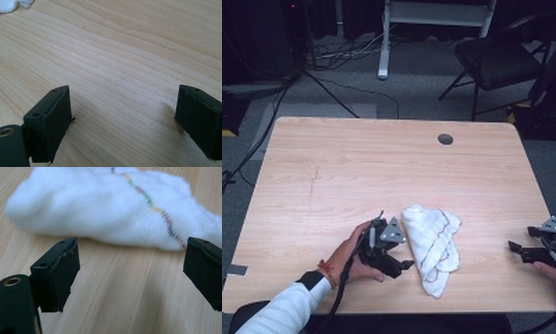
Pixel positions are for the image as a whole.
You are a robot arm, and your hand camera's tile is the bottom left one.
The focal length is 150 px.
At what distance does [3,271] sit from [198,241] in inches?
6.39

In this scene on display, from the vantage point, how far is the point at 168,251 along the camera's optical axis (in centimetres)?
14.3

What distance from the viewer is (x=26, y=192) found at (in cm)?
12.6

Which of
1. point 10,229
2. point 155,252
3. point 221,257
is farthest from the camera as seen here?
point 10,229

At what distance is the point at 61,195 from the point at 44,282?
79mm

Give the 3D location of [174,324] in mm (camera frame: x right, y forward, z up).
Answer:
(51, 115, -59)

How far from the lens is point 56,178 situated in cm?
12.4

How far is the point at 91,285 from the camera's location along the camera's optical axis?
0.438 feet

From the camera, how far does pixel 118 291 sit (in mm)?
130

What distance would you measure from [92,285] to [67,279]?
2.02 inches

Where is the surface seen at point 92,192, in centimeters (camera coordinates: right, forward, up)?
(-1.5, 12.4, 4.7)

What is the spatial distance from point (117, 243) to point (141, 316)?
0.219 feet

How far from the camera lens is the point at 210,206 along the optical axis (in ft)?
0.539

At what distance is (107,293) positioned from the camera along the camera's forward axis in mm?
129

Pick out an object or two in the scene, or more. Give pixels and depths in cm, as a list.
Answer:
- cloth (114,211): 12.5 cm

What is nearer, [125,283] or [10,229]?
[125,283]

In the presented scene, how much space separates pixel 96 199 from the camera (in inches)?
4.90

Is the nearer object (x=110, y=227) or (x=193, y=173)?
(x=110, y=227)
